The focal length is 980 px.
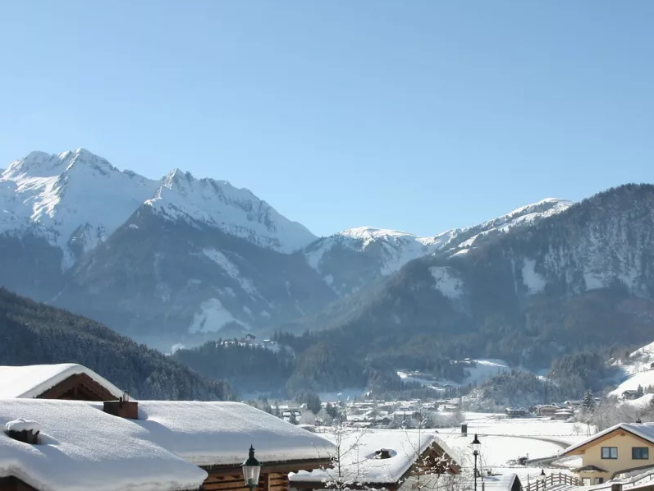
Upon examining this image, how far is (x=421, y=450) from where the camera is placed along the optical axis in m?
51.9

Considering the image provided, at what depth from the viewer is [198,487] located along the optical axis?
22.6 metres

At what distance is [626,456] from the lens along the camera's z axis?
7524 centimetres

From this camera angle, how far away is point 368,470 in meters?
47.9

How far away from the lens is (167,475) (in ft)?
71.3

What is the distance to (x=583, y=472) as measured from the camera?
7480 cm

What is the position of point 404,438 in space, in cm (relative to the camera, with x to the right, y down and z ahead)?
(456, 1130, 5668)

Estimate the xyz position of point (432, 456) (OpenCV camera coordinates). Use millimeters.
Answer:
(5894, 11722, 53865)

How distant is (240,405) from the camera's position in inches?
1280

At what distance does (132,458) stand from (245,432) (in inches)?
251

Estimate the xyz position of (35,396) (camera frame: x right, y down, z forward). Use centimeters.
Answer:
(-961, 500, 3264)

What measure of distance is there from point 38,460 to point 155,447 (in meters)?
4.01

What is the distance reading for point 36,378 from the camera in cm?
3362

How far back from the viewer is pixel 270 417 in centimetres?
3102
